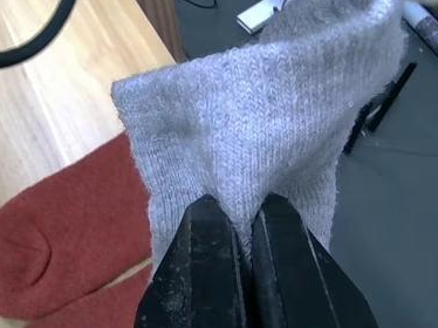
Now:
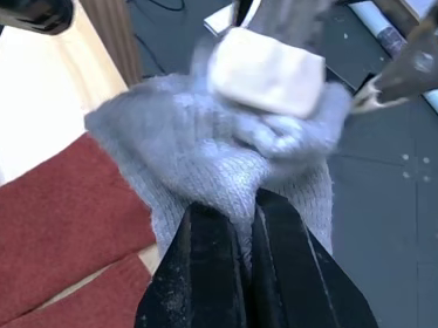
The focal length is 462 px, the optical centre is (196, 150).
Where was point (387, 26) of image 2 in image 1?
[425, 15]
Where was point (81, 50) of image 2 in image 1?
[133, 37]
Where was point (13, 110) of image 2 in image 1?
[69, 97]
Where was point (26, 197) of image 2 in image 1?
[87, 179]
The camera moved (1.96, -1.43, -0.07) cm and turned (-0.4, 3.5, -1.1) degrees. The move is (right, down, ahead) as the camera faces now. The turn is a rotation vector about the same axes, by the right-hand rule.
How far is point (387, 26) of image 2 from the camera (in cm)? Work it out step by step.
In image 1: (425, 15)
Lens distortion: small
With the camera's turn undone = (425, 15) rotated by (0.4, -3.5, 1.1) degrees = (394, 19)
Shift in x = 394 − 387 = 7 px, too small to triangulate
Estimated depth ≈ 112.3 cm
